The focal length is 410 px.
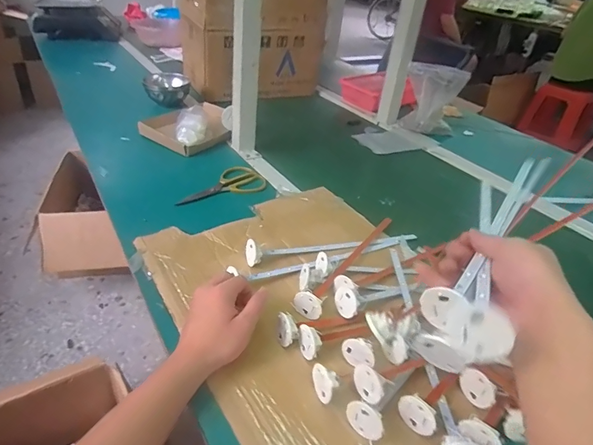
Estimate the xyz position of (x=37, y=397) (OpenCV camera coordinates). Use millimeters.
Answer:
(-550, 370, 834)

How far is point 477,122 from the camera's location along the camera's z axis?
1.266 m

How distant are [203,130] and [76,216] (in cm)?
86.0

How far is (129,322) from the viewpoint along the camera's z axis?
150.2cm

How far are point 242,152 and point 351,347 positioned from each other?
0.562 metres

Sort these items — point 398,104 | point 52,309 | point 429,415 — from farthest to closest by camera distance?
point 52,309
point 398,104
point 429,415

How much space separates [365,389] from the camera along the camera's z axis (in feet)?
1.407

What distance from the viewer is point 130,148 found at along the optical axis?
2.964 feet

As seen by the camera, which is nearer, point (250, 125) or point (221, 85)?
point (250, 125)

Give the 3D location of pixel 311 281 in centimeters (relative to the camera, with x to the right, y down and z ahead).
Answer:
(1.9, 8.0, 55.7)

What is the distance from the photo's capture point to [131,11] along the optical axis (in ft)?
7.191

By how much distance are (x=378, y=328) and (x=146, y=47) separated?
5.224ft

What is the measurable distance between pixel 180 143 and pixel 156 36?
1013 mm

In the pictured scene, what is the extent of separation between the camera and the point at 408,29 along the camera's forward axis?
101.1cm

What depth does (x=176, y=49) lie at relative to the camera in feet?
5.211

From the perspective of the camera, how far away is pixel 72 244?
148.0 centimetres

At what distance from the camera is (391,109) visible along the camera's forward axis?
1119 mm

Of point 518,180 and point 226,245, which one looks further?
point 226,245

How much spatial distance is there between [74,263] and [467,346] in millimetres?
1541

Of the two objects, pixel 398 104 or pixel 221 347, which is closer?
pixel 221 347

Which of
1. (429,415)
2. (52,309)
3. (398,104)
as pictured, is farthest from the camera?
(52,309)

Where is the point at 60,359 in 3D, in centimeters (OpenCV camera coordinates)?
(-79.5, 46.0, 132.7)

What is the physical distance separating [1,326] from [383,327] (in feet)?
5.202
